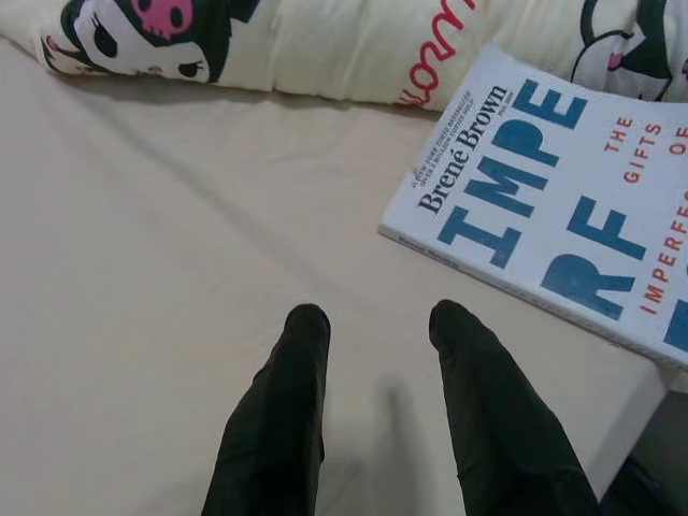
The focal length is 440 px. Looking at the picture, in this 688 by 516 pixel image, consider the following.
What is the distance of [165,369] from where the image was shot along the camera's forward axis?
8.53 inches

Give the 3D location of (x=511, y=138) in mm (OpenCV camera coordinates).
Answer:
(98, -72, 264)

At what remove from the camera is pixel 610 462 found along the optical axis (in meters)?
0.194

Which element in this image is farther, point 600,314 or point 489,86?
point 489,86

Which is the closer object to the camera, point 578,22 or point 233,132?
point 578,22

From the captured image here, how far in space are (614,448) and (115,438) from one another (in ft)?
0.736

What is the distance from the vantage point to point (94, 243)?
0.266 metres

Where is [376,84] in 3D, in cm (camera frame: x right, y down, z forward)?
(2.0, -12.3, 31.2)

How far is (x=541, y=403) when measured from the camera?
0.234 feet

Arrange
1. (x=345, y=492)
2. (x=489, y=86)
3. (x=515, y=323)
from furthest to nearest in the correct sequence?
1. (x=489, y=86)
2. (x=515, y=323)
3. (x=345, y=492)

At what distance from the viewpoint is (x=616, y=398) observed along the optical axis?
0.205 m

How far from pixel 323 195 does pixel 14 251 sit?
0.191m

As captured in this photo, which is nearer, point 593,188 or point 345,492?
point 345,492

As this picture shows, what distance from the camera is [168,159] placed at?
310 millimetres

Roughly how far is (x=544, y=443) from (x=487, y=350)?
20mm

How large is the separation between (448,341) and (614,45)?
0.872ft

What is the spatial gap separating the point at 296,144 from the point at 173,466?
0.216 metres

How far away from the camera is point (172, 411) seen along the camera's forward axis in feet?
0.669

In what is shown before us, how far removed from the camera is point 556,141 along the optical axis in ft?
0.852

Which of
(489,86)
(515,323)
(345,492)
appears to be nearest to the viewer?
(345,492)

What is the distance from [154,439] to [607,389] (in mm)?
211

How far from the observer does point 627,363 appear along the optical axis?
0.212 metres

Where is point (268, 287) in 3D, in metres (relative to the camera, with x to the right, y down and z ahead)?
(-0.045, 0.017, 0.244)
